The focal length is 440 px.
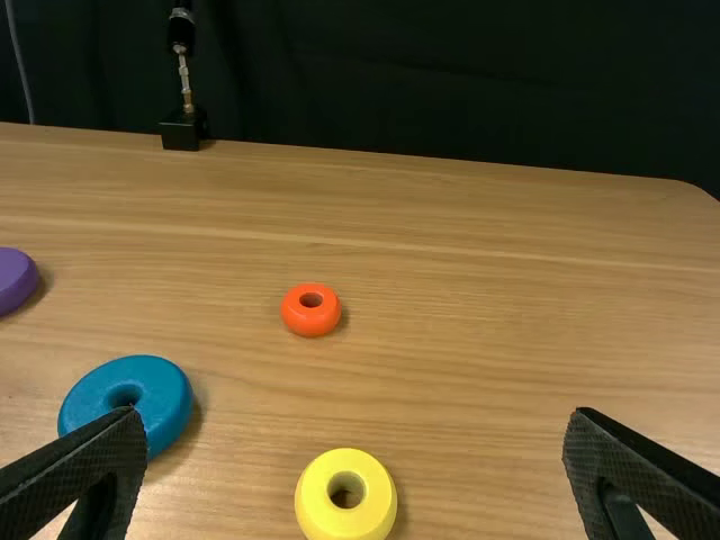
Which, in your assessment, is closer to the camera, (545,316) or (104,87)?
(545,316)

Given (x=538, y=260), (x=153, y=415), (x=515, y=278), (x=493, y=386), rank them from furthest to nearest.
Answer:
1. (x=538, y=260)
2. (x=515, y=278)
3. (x=493, y=386)
4. (x=153, y=415)

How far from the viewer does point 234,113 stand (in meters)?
0.705

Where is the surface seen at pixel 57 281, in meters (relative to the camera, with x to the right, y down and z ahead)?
(-0.234, 0.008, 0.343)

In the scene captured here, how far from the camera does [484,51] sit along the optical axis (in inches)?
24.36

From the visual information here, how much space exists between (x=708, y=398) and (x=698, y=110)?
534 millimetres

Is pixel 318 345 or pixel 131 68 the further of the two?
pixel 131 68

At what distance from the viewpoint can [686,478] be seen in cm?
6.2

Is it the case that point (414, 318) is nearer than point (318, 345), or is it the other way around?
point (318, 345)

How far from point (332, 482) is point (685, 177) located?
0.761m

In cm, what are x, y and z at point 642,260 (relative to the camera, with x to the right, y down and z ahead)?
(29.2, -1.2, 43.6)

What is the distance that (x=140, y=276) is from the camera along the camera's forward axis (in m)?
0.356

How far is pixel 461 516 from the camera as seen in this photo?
8.69 inches

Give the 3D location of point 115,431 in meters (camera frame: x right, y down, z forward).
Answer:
(-0.046, 0.031, 0.084)

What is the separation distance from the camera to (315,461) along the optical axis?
0.712ft

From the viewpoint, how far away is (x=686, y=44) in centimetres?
58.9

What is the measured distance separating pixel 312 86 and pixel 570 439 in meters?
0.672

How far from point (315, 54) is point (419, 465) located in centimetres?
59.7

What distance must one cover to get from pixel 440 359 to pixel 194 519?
0.179m

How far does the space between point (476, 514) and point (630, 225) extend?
16.31 inches

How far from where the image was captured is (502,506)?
0.742 ft

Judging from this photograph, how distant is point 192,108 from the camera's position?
58.5cm

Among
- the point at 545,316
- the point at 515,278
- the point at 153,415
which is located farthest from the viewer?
the point at 515,278
